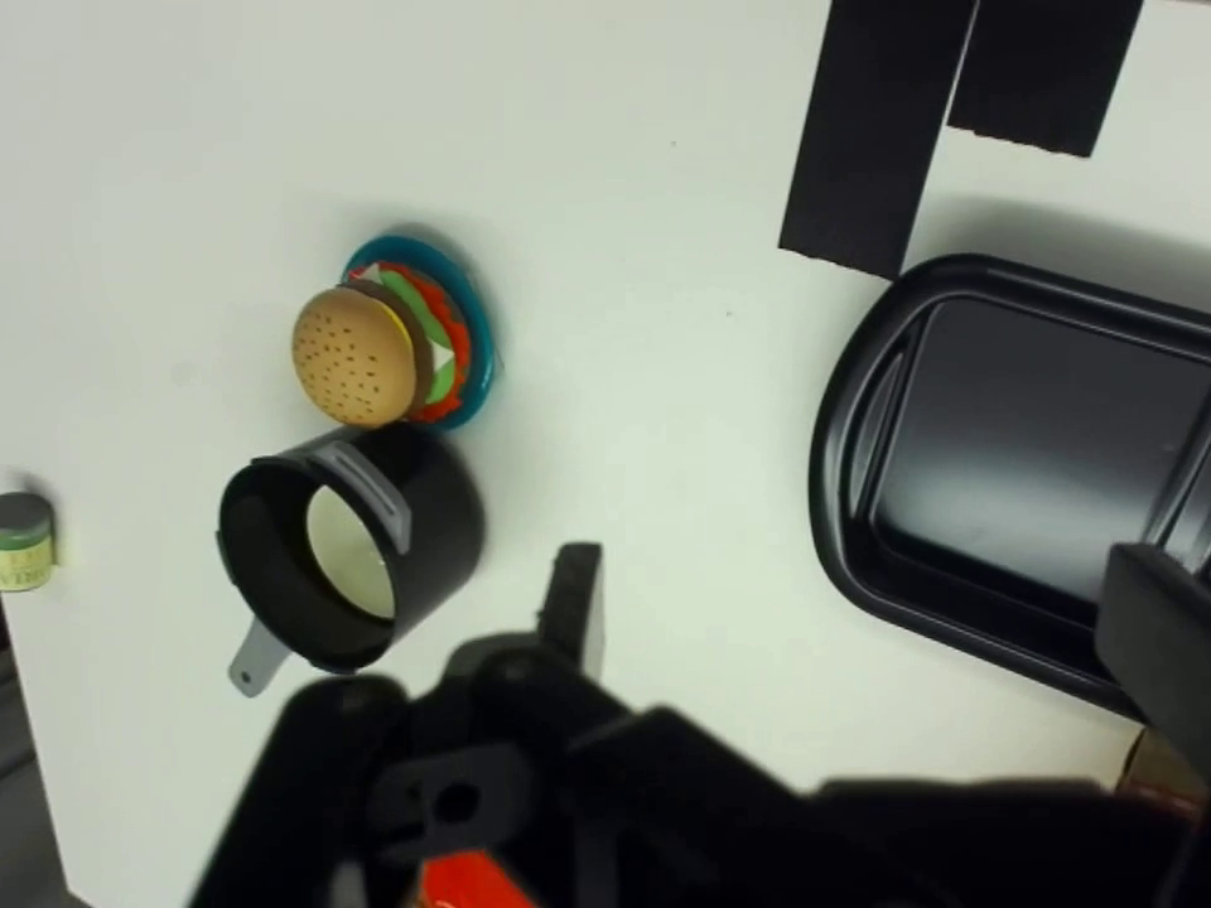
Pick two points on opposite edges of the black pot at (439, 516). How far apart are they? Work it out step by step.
Physical span ≈ 13.4 cm
Edges: (228, 577), (484, 518)
Apparent span = √((484 - 228)² + (577 - 518)²) = 263 px
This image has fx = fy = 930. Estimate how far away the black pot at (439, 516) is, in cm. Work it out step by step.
Distance from the camera = focal length × physical span / apparent span = 930 × 13.4 / 263 = 47.4 cm
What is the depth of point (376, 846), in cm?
9.5
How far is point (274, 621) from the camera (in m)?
0.49
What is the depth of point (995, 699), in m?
0.41
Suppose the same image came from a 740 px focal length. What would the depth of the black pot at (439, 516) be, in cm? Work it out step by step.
Distance from the camera = focal length × physical span / apparent span = 740 × 13.4 / 263 = 37.7 cm
